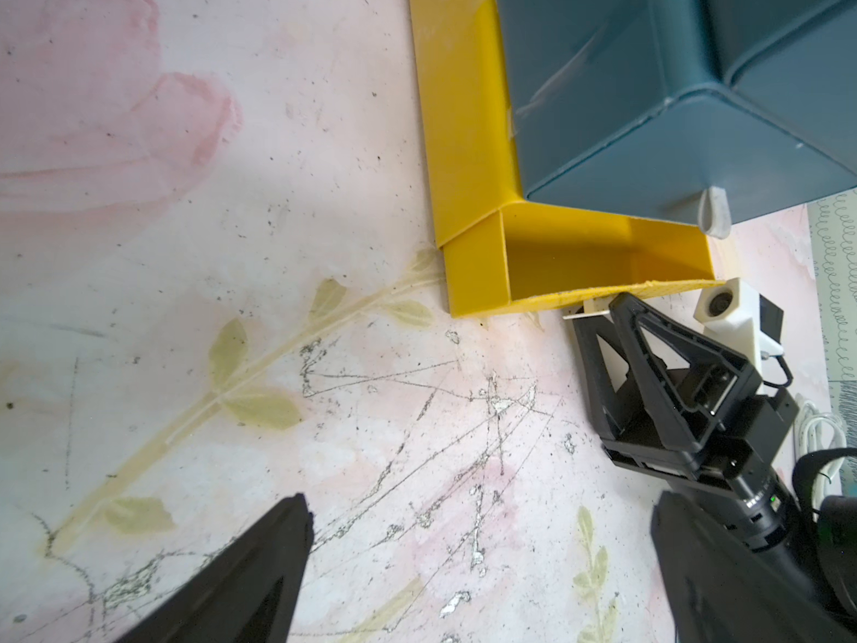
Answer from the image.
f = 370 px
In this image, how far are the gripper's fingertips from the yellow lowest drawer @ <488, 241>?
11.4 centimeters
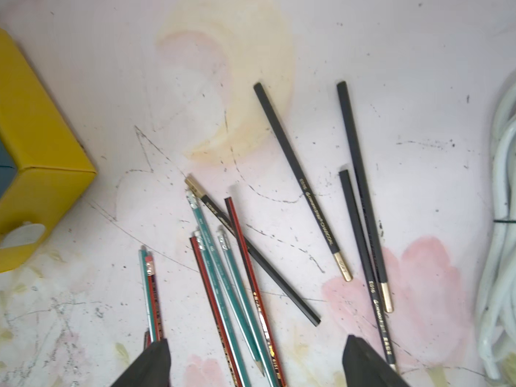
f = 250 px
In this image, how far are the gripper's fingertips from the slim black pencil @ <343, 174>?
15.2 centimeters
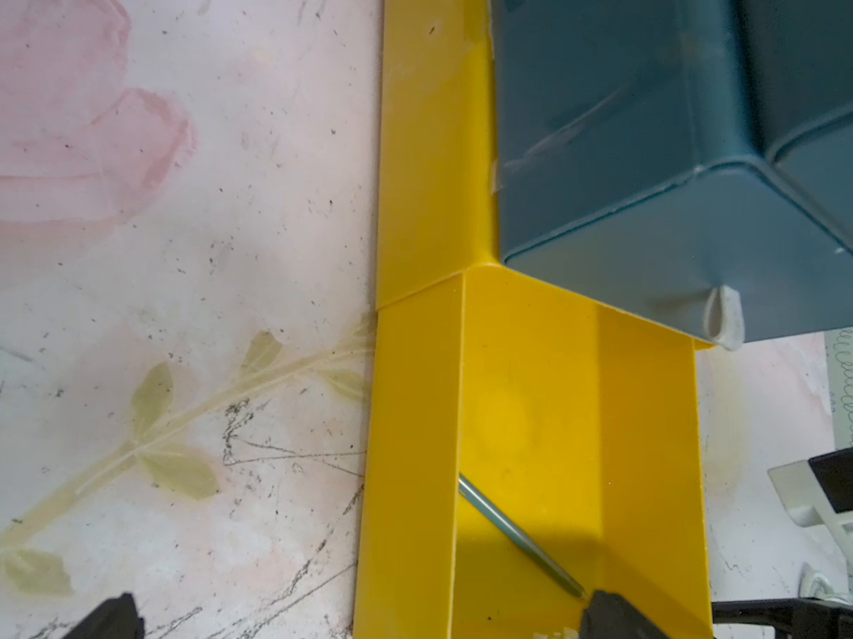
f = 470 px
In this image, how far are the gripper's fingertips from the yellow lowest drawer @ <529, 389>?
20.9 centimeters
